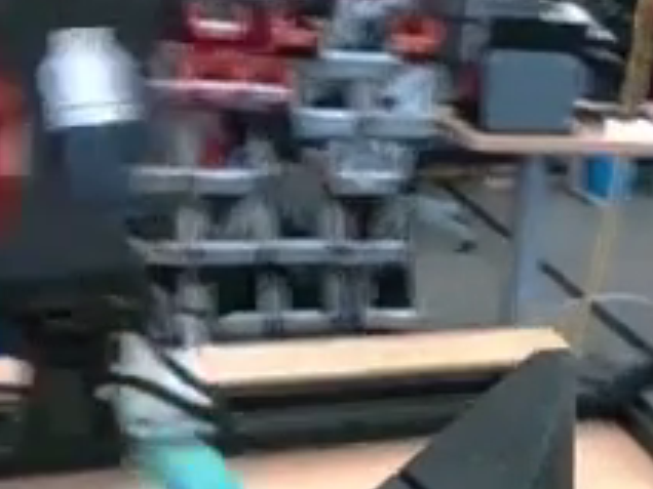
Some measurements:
Question: closest to cam between the spot at pixel x=124, y=459 and the spot at pixel x=260, y=72?
Answer: The spot at pixel x=124, y=459

Question: How far off is the spot at pixel x=365, y=447 from whoever took this picture?
Answer: Approx. 0.67 meters

Question: How far is the spot at pixel x=306, y=315 from me, looking through this camera?
Answer: Approx. 2.34 meters

Question: Depth estimate for the spot at pixel x=411, y=59, please.
Answer: Approx. 2.23 meters

Question: In three-dimensional space, how far apart are the spot at pixel x=306, y=315 and the spot at pixel x=260, y=72?
Answer: Approx. 0.55 meters

Question: If you measured straight from the spot at pixel x=287, y=266 to the spot at pixel x=411, y=59 with a ruler, what would you get?
Answer: Approx. 0.53 meters

Question: Compute the norm of the vector from the spot at pixel x=365, y=447 to the spot at pixel x=469, y=453.
Answer: Approx. 0.60 meters

Question: I need the depth offset of the spot at pixel x=287, y=266 relative to the spot at pixel x=469, y=453, please.
Answer: Approx. 2.21 meters

